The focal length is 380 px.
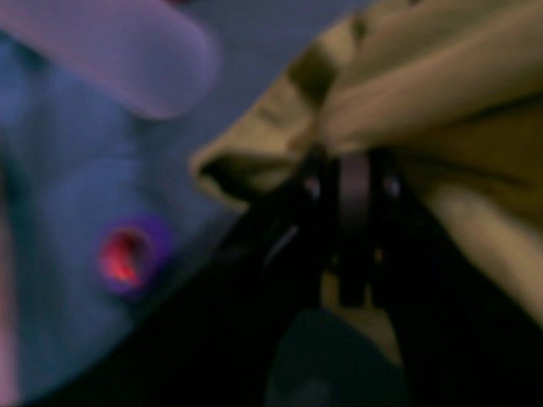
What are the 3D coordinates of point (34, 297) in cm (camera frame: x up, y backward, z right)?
(-7.5, -34.4, -18.5)

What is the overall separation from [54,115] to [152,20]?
175 millimetres

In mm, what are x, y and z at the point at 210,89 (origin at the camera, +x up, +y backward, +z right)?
(83, -293, -42)

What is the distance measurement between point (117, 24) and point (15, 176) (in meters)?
0.218

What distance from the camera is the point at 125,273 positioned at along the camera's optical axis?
11.23 inches

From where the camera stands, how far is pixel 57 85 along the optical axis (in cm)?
38.2

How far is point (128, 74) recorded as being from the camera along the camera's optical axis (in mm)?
260

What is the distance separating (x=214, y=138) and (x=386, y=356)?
0.184 metres

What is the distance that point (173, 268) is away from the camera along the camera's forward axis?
10.95 inches

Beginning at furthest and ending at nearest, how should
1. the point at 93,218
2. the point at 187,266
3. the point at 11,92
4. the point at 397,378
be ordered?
the point at 11,92 → the point at 93,218 → the point at 187,266 → the point at 397,378

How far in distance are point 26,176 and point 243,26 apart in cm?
23.7

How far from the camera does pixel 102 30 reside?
0.236 m

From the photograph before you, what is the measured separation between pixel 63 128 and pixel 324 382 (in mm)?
306

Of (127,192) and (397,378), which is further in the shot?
(127,192)

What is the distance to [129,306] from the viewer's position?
0.959ft

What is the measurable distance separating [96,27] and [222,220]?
0.131 metres

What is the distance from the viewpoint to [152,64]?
0.859ft

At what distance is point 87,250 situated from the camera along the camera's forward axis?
324 millimetres

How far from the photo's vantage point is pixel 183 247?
10.91 inches

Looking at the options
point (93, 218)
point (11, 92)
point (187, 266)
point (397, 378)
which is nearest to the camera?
point (397, 378)

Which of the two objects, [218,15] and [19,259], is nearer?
[218,15]

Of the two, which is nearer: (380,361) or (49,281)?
(380,361)

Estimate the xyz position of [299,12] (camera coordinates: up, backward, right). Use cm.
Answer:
(13.3, -26.7, 2.1)
